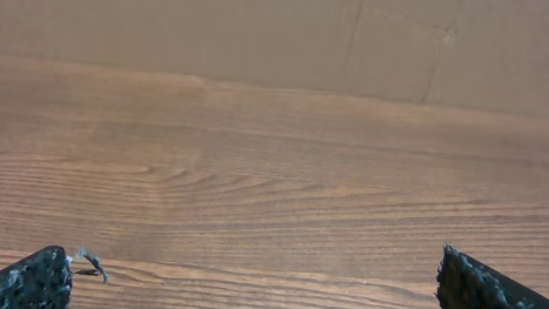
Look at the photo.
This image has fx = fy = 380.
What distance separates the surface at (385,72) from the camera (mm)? 621 mm.
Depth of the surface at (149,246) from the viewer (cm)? 30.9 cm.
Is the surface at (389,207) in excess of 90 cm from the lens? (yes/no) No.
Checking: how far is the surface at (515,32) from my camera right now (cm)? 59.5 cm.
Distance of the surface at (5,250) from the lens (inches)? 11.1 in.
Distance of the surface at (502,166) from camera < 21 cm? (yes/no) No.
